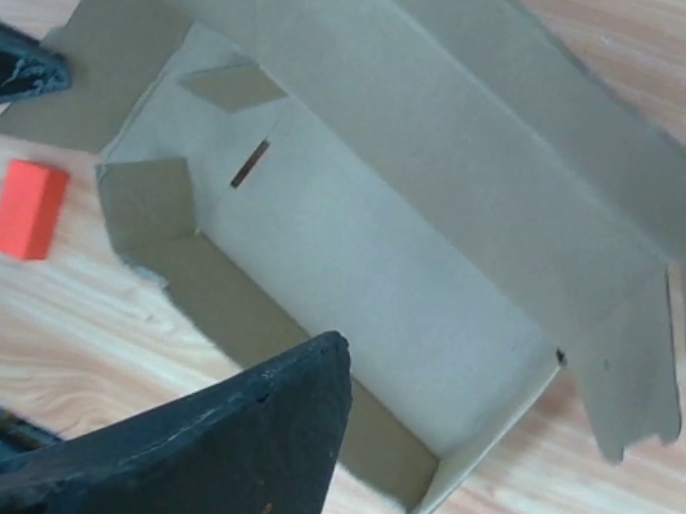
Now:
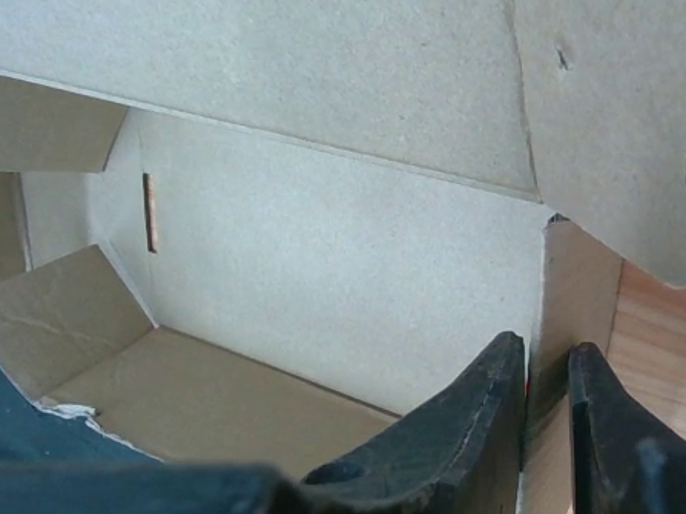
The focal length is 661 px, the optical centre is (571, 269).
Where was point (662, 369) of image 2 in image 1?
[565, 459]
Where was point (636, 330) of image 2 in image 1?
[553, 436]
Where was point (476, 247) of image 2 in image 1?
[463, 381]
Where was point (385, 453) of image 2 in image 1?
on the gripper
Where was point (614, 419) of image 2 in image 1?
on the gripper
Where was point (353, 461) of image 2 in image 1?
on the gripper
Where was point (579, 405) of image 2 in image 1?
on the gripper
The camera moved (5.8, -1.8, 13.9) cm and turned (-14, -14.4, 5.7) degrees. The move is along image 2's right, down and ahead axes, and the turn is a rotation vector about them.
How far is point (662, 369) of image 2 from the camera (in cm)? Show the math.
Same point in image 1: (565, 459)
Lens distortion: small
Without the rotation = (565, 459) rotated by (14, 14.4, -5.7) degrees = (743, 287)
Shift in y = 287 - 369 = -82 px
Pixels from centre = 287 - 269 = 18 px
Depth = (focal length * move down - pixels from centre * move ahead) / shift = (661 * (-1.8) - 18 * 13.9) / (-82) = (-1189.8 - 250.2) / (-82) = -1440 / (-82) = 17.6 cm
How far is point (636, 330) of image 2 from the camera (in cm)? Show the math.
Same point in image 1: (553, 436)
Lens distortion: small
Without the rotation = (553, 436) rotated by (14, 14.4, -5.7) degrees = (729, 265)
Shift in x = 729 - 636 = 93 px
Pixels from centre = 729 - 571 = 158 px
Depth = (focal length * move right - pixels from centre * move ahead) / shift = (661 * 5.8 - 158 * 13.9) / 93 = (3833.8 - 2196.2) / 93 = 1637.6 / 93 = 17.6 cm
